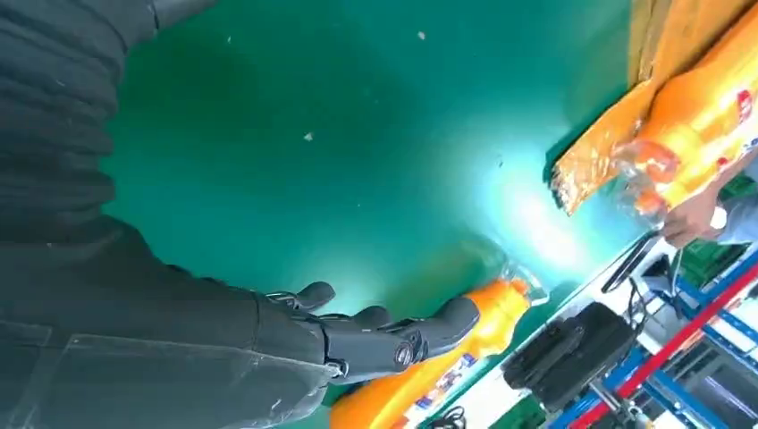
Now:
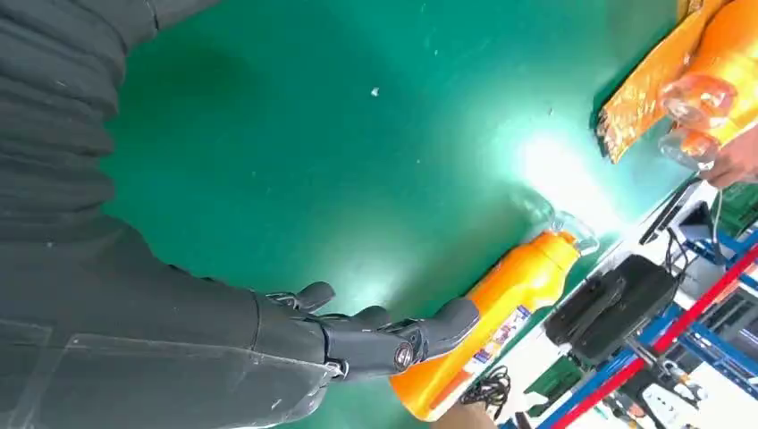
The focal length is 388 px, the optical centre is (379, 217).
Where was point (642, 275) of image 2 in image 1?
[600, 325]
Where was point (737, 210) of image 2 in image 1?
[703, 262]
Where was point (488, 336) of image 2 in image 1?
[431, 383]
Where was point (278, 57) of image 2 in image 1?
[201, 98]
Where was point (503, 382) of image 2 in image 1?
[458, 423]
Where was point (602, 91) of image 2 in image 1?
[554, 148]
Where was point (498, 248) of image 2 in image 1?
[450, 292]
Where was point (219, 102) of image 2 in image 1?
[134, 138]
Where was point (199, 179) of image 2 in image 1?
[111, 212]
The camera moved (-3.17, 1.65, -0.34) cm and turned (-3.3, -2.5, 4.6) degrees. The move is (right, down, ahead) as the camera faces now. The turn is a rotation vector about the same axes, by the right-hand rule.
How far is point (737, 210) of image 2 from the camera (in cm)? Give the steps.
Match in image 1: (703, 262)
Lens distortion: small
Without the rotation = (703, 262) rotated by (3.3, 2.5, -4.6) degrees = (734, 213)
Parallax in x = 734 − 737 = -3 px, too small to triangulate
Depth ≈ 217.1 cm
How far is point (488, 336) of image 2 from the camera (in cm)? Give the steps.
Match in image 1: (431, 383)
Lens distortion: small
Without the rotation = (431, 383) rotated by (3.3, 2.5, -4.6) degrees = (459, 353)
Parallax in x = 459 − 488 = -29 px
Pixels from centre = 459 − 379 = 80 px
Depth = (focal length × move right − pixels from centre × move ahead) ÷ parallax = (388 × (-3.17) − 80 × (-0.34)) ÷ (-29) = (-1229.96 − (-27.2)) ÷ (-29) = -1202.76 ÷ (-29) = 41.5 cm
